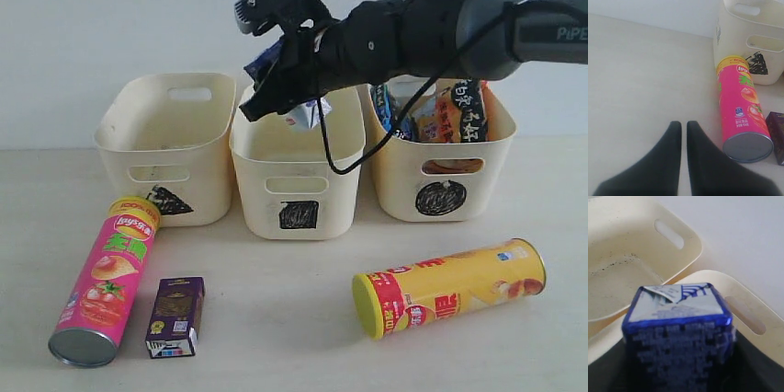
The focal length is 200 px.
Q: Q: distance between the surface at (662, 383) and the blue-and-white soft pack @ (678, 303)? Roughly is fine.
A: About 3 centimeters.
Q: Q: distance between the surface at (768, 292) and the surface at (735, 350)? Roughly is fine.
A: About 25 centimeters.
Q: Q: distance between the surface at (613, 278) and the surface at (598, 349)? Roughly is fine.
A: About 24 centimeters.
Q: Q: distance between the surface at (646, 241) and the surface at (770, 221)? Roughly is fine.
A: About 24 centimeters.
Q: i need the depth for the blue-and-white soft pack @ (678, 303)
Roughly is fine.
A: About 9 centimeters.
